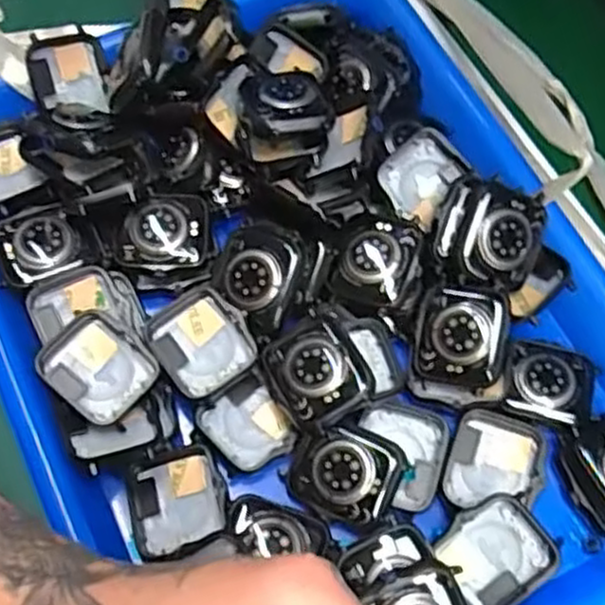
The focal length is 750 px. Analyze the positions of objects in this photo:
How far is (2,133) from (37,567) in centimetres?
22.7

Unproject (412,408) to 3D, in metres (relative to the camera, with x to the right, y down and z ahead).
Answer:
(0.046, 0.045, 0.315)

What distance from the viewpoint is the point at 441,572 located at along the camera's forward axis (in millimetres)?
266

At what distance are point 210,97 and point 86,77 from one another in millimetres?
71

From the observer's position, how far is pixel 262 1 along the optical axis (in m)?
0.399

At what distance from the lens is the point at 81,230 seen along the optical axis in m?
0.335

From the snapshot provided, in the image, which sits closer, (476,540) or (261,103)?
(476,540)

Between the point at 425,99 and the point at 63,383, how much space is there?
22.1 centimetres

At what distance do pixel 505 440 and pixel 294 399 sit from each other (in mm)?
94

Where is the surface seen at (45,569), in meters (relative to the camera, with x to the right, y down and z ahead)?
(-0.073, 0.075, 0.205)

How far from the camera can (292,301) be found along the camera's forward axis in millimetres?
325

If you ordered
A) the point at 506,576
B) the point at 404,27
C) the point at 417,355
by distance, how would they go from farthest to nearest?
the point at 404,27 > the point at 417,355 > the point at 506,576

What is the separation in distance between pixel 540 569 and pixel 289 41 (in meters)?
0.254

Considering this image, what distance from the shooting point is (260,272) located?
319 mm

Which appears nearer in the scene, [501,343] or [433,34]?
[501,343]

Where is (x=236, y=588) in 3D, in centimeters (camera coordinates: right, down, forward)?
(-1.6, 7.1, 18.1)

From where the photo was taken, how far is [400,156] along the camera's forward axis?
1.141ft

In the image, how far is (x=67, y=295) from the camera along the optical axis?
12.58 inches

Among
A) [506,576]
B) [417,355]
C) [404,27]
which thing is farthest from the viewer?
[404,27]

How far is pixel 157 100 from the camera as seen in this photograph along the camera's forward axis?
0.348 meters

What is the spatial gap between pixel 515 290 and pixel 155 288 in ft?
0.520

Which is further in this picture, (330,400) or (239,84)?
(239,84)

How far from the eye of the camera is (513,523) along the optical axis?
0.954 ft
